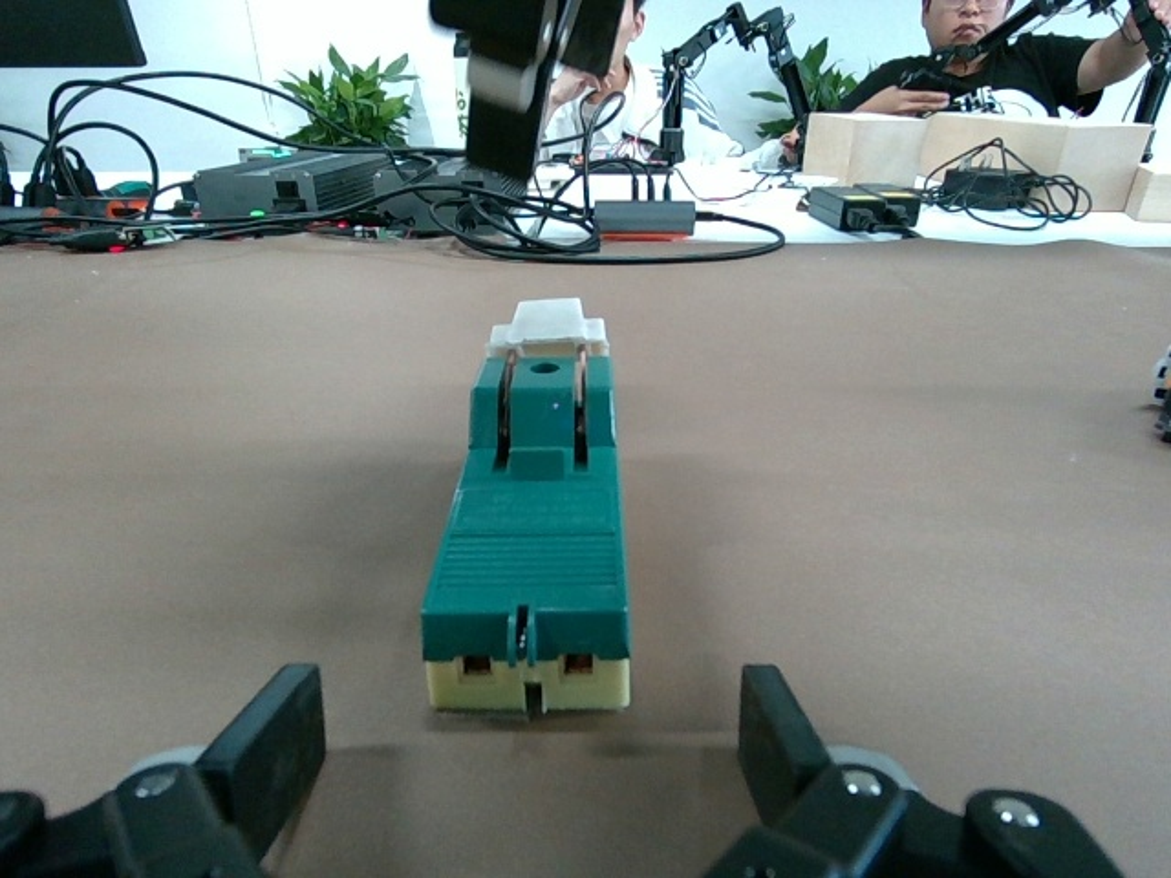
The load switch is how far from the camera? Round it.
6 inches.

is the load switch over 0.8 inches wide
Yes.

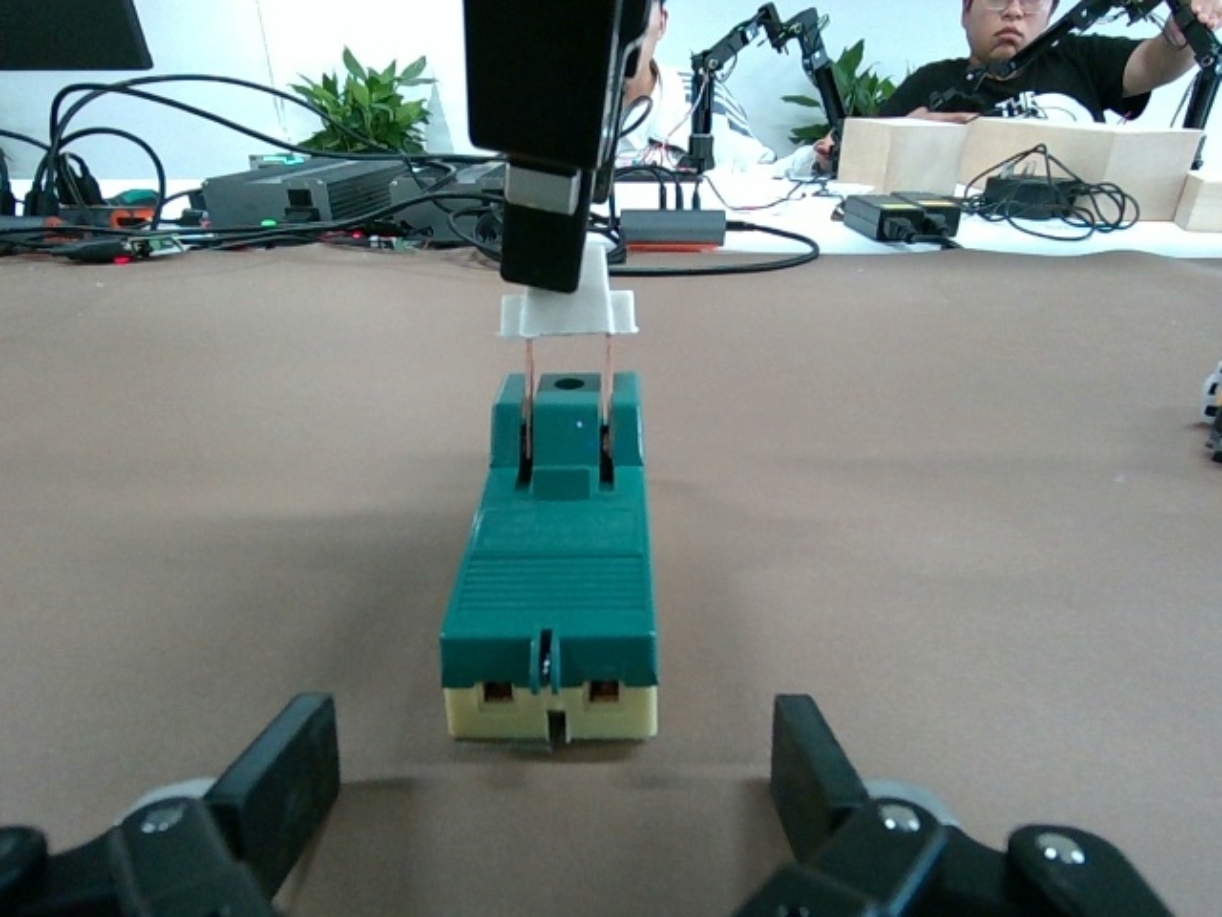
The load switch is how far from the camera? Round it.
6 inches.

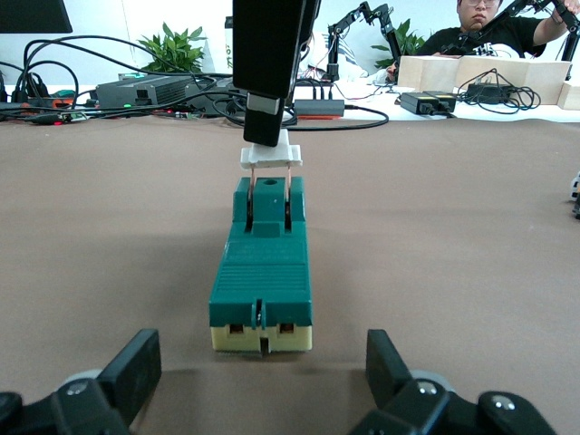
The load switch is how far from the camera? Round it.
6 inches.

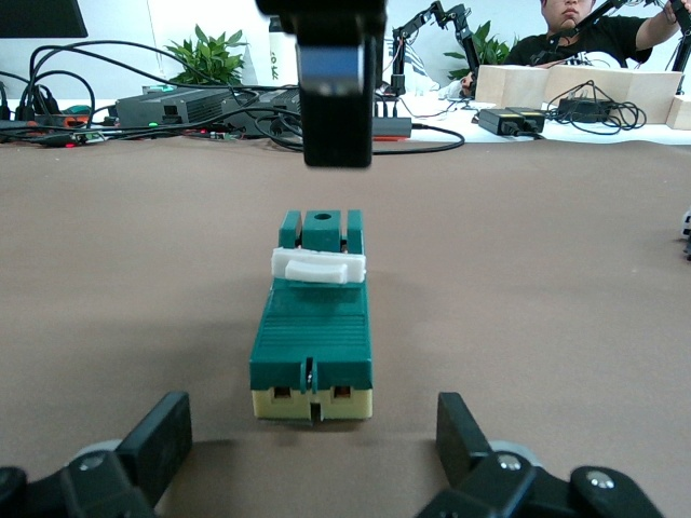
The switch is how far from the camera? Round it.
6 inches.

